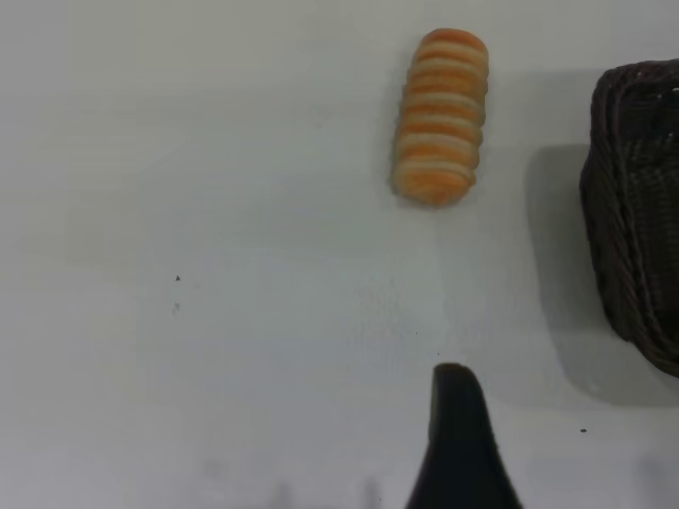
(1) When you look at this photo, can you tell me which of the two, pixel [514, 283] or pixel [328, 32], is positioned farther away from the camera that took it?
Solution: pixel [328, 32]
(2) Roughly how far is pixel [399, 442] from the bread at [440, 115] in the actual scene? Report lengths in m. Roughly is fine. Number only.
Solution: 0.23
(3) What is the distance between the camera and the bread at [440, 115]? Report lengths in m. Roughly is fine. Number only.
Solution: 0.48
(4) What's the distance to pixel [81, 325] from the camera position? Report lengths in m. Roughly is fine. Number only.
Solution: 0.45
(5) From pixel [359, 468], how far is pixel [575, 468]? Report lengths in m. Roughly is fine. Number only.
Solution: 0.14
(6) Please report the distance between the lens and pixel [575, 468]. Report lengths in m. Roughly is fine. Number only.
Solution: 0.43
